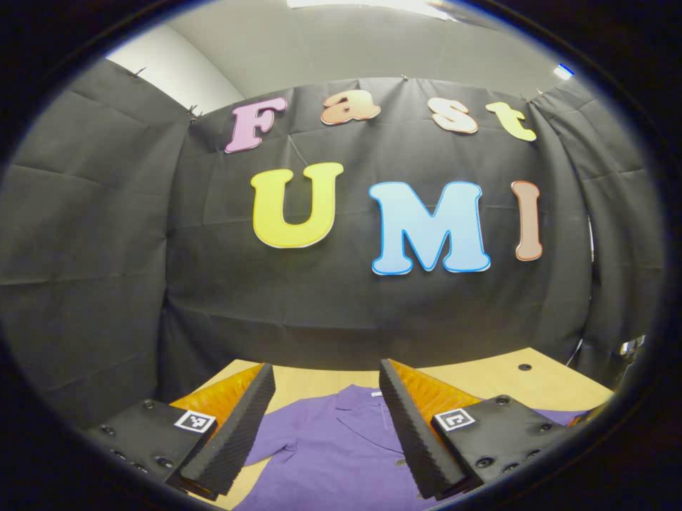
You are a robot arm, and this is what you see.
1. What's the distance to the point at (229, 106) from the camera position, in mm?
approx. 937 mm
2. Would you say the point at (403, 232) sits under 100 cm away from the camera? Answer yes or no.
yes
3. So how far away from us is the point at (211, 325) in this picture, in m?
approx. 0.787 m
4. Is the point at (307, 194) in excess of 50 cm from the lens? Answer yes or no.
yes
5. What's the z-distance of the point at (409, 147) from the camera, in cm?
approx. 71.7 cm
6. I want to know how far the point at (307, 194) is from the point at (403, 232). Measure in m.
approx. 0.371 m
